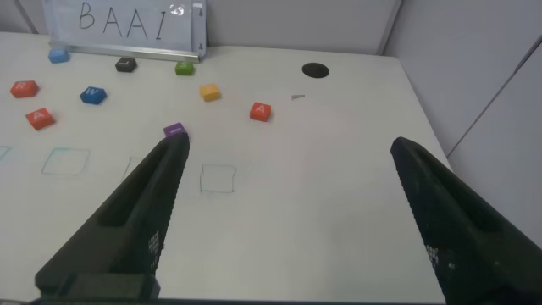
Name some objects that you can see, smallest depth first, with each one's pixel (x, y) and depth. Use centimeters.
- purple letter block: [176, 128]; 44.1 cm
- red letter block: [39, 119]; 44.2 cm
- red letter block: [261, 112]; 47.6 cm
- blue letter block: [95, 96]; 48.7 cm
- red letter block: [27, 88]; 49.1 cm
- green letter block: [181, 68]; 55.4 cm
- blue letter block: [60, 55]; 56.6 cm
- small whiteboard: [133, 26]; 57.6 cm

